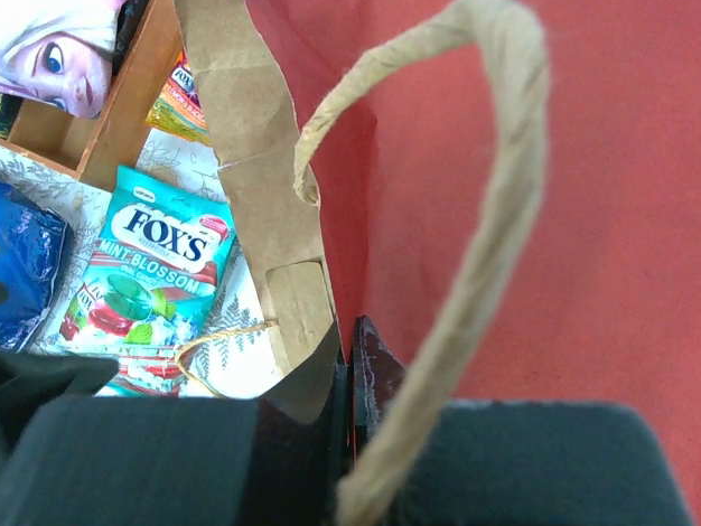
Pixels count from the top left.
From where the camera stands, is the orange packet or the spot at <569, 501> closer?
spot at <569, 501>

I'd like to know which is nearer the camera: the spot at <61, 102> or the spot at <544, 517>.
spot at <544, 517>

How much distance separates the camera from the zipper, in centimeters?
Not in view

